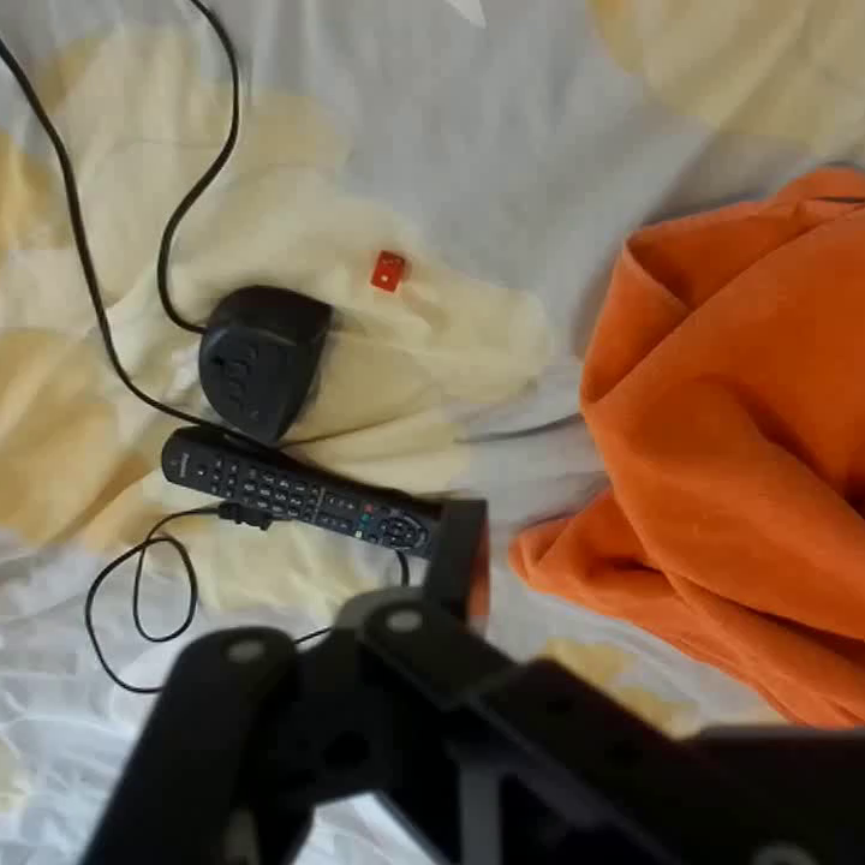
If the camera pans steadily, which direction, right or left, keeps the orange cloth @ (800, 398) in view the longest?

right

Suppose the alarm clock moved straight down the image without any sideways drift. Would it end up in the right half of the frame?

no

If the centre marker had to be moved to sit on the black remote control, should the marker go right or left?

left

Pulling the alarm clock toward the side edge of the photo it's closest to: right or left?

left

